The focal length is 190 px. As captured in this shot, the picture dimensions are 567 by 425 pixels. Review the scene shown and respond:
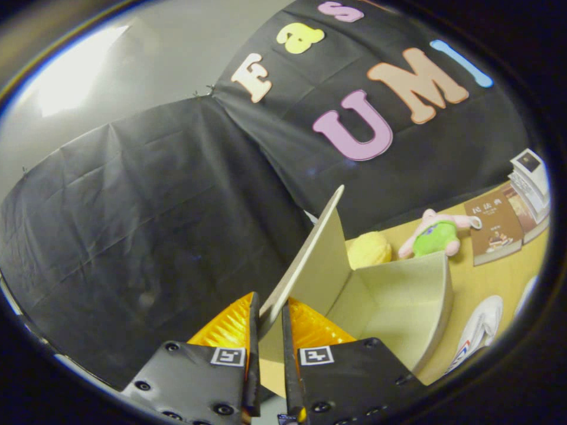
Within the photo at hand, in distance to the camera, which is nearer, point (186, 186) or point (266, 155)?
point (186, 186)

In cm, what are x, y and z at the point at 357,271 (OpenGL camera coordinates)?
(15.0, -13.4, -35.2)

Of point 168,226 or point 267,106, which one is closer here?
point 168,226

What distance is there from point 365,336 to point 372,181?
75.0cm

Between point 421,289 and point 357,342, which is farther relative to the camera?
point 421,289

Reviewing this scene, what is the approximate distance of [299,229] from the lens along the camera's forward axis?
1.051m

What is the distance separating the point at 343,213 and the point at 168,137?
1.001m

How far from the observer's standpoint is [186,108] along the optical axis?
87.7 centimetres

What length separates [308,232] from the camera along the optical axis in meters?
1.083

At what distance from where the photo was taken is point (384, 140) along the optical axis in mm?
704

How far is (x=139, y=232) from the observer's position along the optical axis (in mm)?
547

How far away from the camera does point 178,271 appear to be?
0.587m

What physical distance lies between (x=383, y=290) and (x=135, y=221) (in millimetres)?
794

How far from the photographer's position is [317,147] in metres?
0.912

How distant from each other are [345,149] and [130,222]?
97.3 centimetres

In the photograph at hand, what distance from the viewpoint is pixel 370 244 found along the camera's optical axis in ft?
1.905

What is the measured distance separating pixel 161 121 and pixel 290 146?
717 millimetres

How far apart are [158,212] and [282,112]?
2.671ft

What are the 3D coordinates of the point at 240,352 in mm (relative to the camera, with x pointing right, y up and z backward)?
(-17, -66, -58)

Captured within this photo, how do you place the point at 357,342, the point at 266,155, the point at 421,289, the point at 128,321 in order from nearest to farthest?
the point at 357,342, the point at 421,289, the point at 128,321, the point at 266,155

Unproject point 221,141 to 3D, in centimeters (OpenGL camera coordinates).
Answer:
(-32.6, 43.6, -93.4)

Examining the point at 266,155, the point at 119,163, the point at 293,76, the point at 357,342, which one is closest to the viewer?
the point at 357,342

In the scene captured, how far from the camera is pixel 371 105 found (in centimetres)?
64.2
